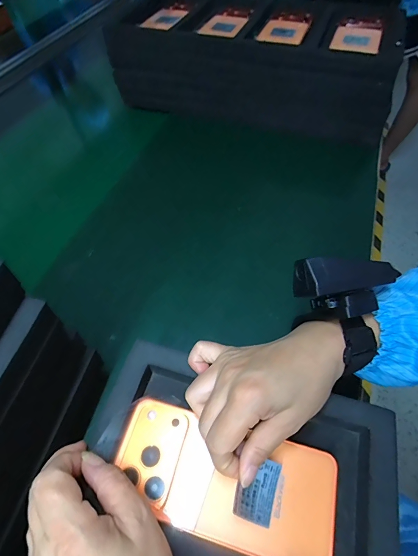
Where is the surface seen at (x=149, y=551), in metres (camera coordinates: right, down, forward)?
(-0.033, 0.152, 0.178)

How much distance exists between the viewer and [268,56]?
0.508 m

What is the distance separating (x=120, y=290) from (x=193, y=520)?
0.819 feet

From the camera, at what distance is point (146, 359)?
0.278 meters

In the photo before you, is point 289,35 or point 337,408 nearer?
point 337,408

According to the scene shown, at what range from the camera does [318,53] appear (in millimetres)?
480

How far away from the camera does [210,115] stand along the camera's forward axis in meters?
0.595

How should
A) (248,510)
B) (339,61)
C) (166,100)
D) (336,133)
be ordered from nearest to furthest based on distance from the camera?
1. (248,510)
2. (339,61)
3. (336,133)
4. (166,100)

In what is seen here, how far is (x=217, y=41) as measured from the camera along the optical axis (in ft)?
1.689

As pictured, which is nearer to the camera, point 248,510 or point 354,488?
point 248,510

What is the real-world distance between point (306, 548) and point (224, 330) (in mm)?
199

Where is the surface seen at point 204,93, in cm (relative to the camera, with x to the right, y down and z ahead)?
(-0.7, -33.0, 57.2)

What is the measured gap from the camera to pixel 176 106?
1.970 feet

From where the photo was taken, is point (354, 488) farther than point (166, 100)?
No

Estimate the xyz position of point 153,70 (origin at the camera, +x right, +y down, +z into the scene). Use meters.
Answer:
(-0.098, -0.368, 0.566)

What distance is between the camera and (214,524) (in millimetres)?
225

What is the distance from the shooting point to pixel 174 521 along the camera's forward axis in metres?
0.224

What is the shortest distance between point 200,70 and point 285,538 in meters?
0.632

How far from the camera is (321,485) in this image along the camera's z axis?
0.234 m

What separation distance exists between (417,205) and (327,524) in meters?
1.599

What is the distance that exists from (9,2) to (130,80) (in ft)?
3.719

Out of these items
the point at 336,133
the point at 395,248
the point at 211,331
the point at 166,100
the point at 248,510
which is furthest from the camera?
the point at 395,248

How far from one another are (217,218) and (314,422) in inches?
12.00
